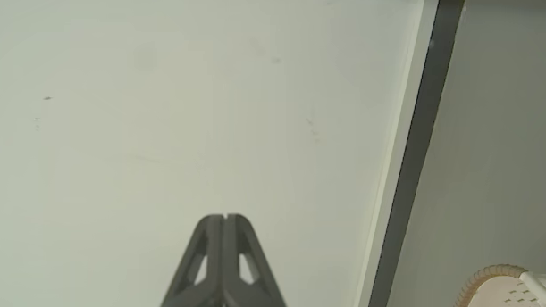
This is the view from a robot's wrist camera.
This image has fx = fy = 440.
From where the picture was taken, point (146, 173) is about 662 mm away.
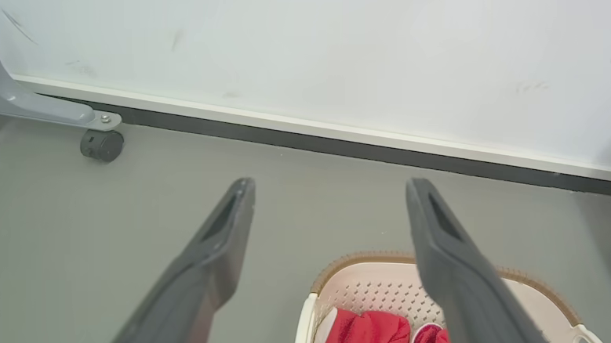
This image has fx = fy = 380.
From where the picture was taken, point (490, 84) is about 597 mm away.
